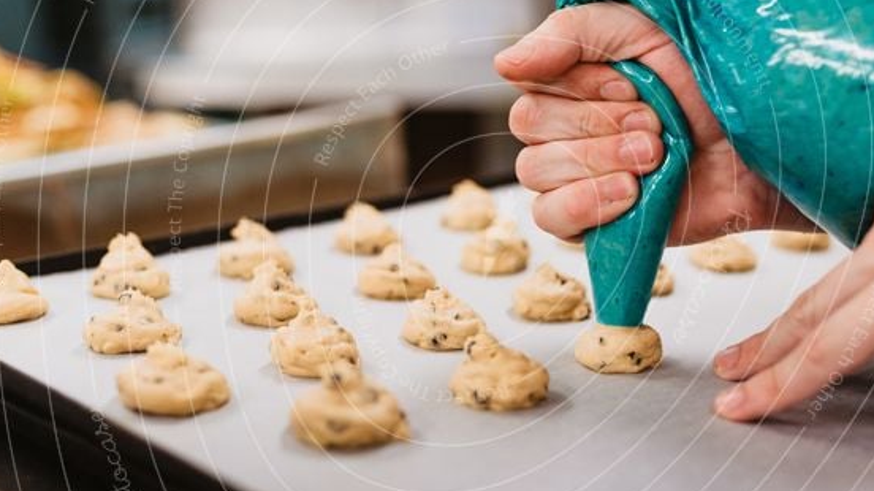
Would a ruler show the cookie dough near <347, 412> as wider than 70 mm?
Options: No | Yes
No
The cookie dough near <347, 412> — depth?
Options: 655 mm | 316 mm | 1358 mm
655 mm
